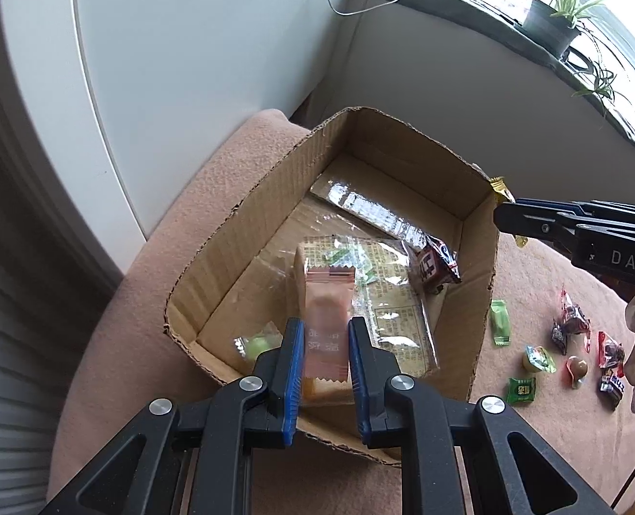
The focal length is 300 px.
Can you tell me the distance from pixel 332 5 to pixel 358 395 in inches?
22.95

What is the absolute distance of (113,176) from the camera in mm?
149

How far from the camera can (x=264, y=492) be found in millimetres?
145

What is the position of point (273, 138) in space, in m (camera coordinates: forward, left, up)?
(0.294, 0.047, 0.125)

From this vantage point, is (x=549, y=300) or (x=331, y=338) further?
(x=549, y=300)

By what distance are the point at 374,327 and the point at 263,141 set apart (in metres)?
0.218

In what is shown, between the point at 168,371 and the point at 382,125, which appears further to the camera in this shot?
the point at 382,125

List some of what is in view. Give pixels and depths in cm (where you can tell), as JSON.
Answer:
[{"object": "pink snack packet", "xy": [328, 319], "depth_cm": 12.1}, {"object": "small green candy", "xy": [258, 343], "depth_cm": 17.8}, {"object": "large cracker pack", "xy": [389, 300], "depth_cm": 18.6}, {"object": "plant", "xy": [554, 19]}, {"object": "cardboard box", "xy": [254, 214], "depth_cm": 19.2}]

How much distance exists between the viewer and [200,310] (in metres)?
0.175

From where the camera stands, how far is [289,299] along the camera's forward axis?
0.670 ft

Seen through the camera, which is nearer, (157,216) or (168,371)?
(168,371)

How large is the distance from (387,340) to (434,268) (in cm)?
6.1

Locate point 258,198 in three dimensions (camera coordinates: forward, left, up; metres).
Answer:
(0.188, 0.039, 0.038)

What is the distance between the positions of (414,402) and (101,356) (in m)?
0.206

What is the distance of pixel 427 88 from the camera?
0.580 meters

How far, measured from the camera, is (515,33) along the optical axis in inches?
15.15

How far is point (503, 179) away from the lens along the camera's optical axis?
696mm

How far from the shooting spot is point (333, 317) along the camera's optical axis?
0.397 ft
